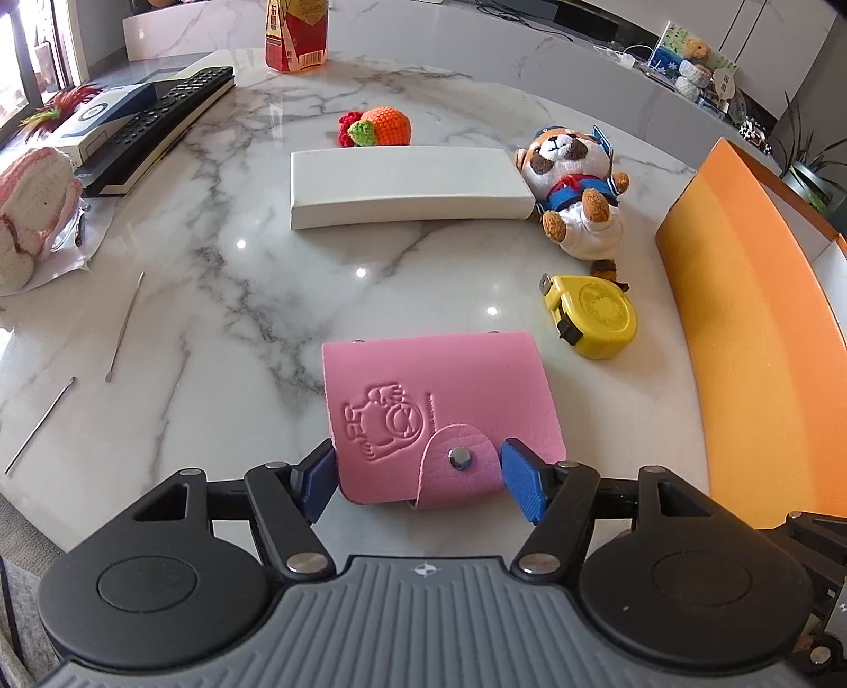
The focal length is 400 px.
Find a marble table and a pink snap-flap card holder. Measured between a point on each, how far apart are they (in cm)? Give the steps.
Marble table: at (238, 296), depth ≈ 19.6 cm
Pink snap-flap card holder: at (439, 401), depth ≈ 14.7 cm
Difference in the image plane ≈ 11.7 cm
Depth difference = 19.6 − 14.7 = 4.9 cm
Total distance = √(difference in the image plane² + depth difference²) = √(11.7² + 4.9²) = 12.7 cm
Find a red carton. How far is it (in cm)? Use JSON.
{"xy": [297, 32], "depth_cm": 30.1}
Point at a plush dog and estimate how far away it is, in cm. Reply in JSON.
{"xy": [576, 185], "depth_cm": 22.0}
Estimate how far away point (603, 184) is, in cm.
22.6
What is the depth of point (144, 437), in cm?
15.0
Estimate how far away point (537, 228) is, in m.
0.262
